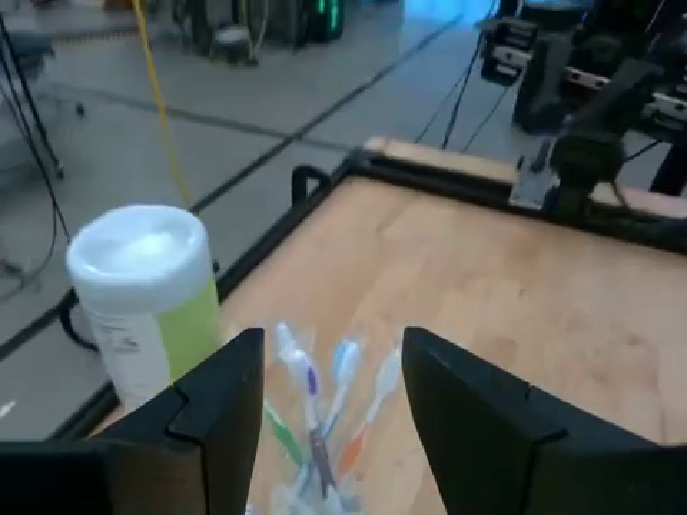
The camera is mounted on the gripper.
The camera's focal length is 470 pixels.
- What's the move from fingertips to the toothbrush near x=388, y=374, per gripper axis (centimetres)? Use signs: + is left and up and forward.
= [-9.7, -23.0, 33.4]
- How far do I need to slide sideways to line up with the white lid near x=139, y=258 (centimetres)? Positive means left.
= 11.7
- Is the white lid near x=139, y=258 beyond where the jaws end up after a 10 cm advance along their pointing direction?
= Yes.
